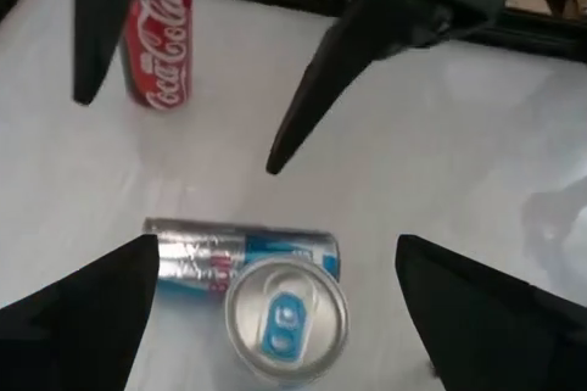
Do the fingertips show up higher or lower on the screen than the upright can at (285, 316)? Higher.
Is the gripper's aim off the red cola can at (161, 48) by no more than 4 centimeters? No.
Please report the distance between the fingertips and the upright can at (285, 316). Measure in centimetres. 5.8 centimeters.
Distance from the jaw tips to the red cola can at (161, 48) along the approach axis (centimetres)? 24.3 centimeters.
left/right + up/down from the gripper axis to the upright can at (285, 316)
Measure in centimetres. 0.8 centimeters to the right; 4.8 centimeters down.
